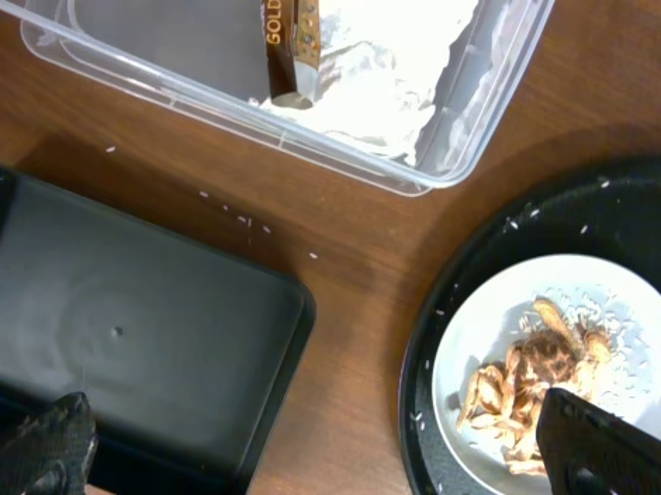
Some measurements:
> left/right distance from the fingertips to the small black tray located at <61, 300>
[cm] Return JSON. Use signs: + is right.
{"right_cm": -19.8}
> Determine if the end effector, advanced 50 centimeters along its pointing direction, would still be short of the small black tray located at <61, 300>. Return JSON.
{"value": false}
